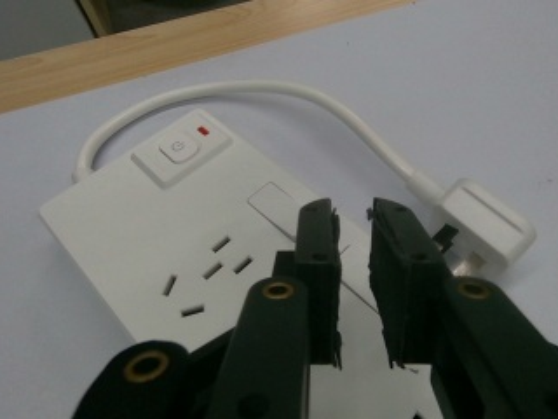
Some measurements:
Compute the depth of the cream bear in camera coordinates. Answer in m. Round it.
I can't see the cream bear here.
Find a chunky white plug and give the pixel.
x=487, y=224
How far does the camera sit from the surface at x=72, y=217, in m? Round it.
Roughly 0.16m.
